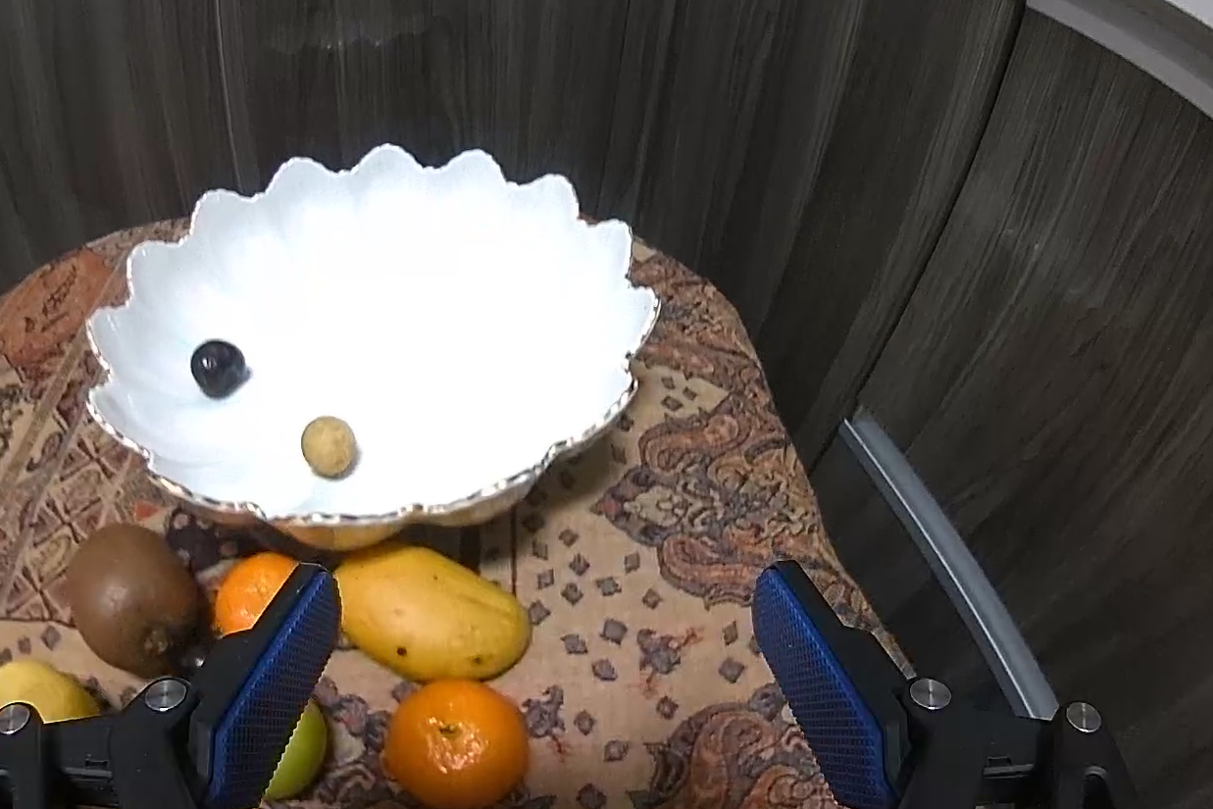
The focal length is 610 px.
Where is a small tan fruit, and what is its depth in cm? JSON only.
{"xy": [327, 437], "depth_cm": 25.3}
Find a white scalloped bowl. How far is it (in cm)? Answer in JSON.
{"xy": [451, 309], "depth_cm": 35.7}
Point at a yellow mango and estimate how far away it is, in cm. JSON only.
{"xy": [429, 619], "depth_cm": 19.9}
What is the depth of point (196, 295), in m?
0.307
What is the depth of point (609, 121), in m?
0.607
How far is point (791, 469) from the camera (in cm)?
30.4
